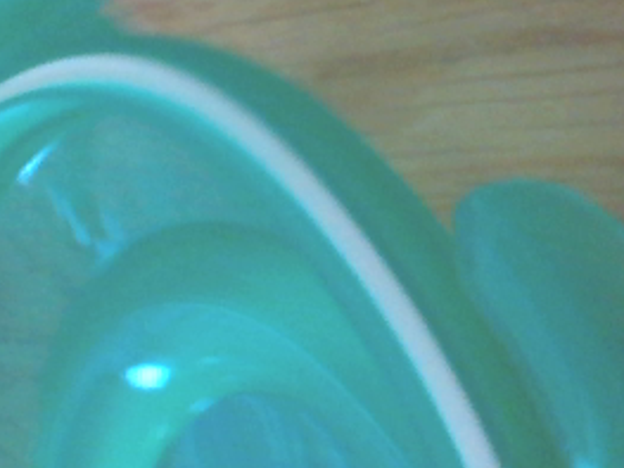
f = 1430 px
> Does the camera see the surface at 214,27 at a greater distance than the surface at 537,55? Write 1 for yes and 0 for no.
1
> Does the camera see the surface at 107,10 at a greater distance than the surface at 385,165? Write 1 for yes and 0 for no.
1
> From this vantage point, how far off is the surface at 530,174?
about 167 mm
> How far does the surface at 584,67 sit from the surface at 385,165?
about 33 mm
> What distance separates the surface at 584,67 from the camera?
about 161 mm
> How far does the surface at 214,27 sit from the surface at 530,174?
about 62 mm
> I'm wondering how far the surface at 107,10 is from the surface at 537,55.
about 89 mm
